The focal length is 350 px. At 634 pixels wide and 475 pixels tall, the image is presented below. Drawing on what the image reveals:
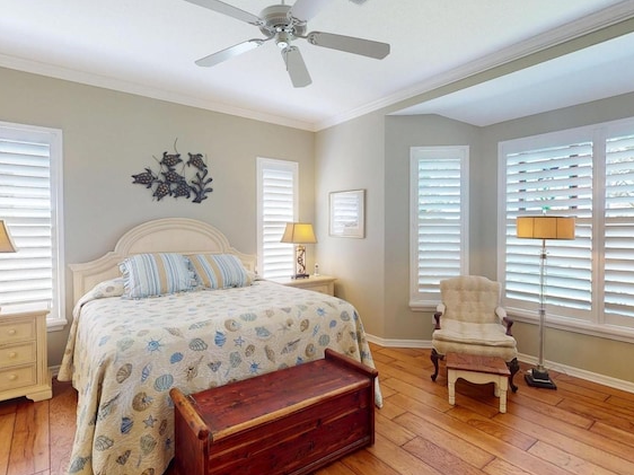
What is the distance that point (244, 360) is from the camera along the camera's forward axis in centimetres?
226

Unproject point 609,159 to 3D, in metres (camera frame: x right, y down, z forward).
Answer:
(2.58, -0.69, 3.05)

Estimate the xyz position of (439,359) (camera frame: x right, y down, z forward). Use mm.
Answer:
(1170, 1159, 3360)

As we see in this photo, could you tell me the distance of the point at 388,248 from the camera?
408 centimetres

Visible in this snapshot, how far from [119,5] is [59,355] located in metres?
2.97

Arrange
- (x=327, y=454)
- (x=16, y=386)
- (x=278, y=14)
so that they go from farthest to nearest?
(x=16, y=386) → (x=327, y=454) → (x=278, y=14)

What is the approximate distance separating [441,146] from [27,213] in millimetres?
4143

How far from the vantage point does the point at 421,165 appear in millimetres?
4025

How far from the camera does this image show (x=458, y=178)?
13.0 feet

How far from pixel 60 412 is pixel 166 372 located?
4.68 ft

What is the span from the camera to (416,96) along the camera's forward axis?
143 inches

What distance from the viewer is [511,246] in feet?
12.3

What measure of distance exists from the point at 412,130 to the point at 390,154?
36 centimetres

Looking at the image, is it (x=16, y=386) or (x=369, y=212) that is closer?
(x=16, y=386)

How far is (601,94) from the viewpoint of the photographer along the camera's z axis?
9.95ft

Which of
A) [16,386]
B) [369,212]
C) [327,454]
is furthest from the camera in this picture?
[369,212]

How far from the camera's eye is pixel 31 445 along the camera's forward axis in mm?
2295

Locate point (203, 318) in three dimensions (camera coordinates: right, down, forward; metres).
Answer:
(-0.73, 0.52, 2.29)

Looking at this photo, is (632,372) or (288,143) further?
(288,143)

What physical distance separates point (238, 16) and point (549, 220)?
285 cm

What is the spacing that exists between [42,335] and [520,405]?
12.5 feet

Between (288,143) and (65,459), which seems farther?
(288,143)

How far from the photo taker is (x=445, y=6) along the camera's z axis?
7.47 feet
